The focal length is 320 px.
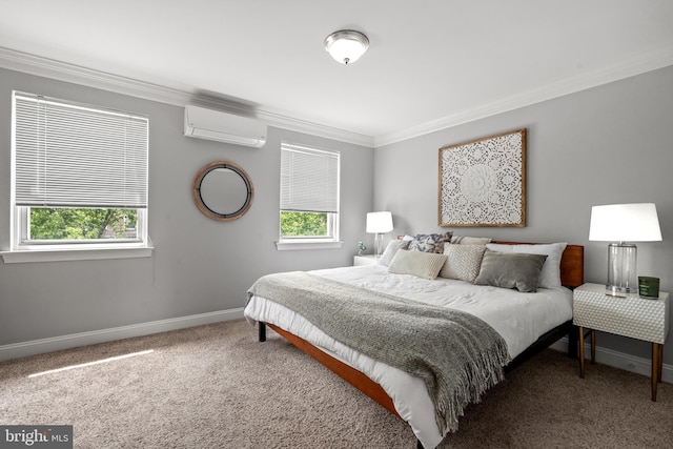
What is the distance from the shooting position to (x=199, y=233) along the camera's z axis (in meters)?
3.48

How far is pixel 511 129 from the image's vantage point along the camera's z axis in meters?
3.33

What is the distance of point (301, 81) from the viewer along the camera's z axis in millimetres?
3045

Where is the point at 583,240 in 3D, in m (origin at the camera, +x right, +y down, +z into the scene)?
(2.23, 0.14, 2.86)

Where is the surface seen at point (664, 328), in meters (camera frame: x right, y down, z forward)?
(2.11, 0.67, 2.03)

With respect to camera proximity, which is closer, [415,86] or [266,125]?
[415,86]

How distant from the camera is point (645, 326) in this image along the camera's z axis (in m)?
2.10

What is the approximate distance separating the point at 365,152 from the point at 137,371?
12.8 feet

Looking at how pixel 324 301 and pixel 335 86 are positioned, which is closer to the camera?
pixel 324 301

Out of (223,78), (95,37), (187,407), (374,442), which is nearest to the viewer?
(374,442)

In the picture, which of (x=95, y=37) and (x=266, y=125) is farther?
(x=266, y=125)

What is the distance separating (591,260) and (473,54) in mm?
2070

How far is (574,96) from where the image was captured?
9.45 feet

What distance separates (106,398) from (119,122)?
242 centimetres

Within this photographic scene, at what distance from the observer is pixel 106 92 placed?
2.96m

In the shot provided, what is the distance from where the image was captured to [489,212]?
11.5 ft

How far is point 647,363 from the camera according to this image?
2463 mm

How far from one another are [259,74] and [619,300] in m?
3.38

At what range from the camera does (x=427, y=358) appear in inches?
58.0

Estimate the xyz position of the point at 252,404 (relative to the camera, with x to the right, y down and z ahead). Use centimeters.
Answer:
(-53, 114, 201)

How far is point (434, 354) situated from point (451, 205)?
106 inches

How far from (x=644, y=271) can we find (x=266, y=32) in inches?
135

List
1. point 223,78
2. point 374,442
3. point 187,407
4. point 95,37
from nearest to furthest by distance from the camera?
point 374,442
point 187,407
point 95,37
point 223,78
